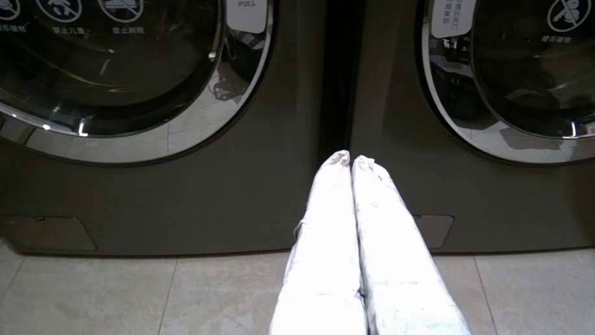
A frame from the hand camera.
Determine whether the point at (564, 89) is located at a distance greater than 100cm from the camera. Reply YES or NO.
NO
In this picture, how far from the camera is the point at (315, 82)?
I'd estimate 65.1cm.
How far does the point at (479, 131) lie from the point of view of this shot?
Its depth is about 67.1cm.
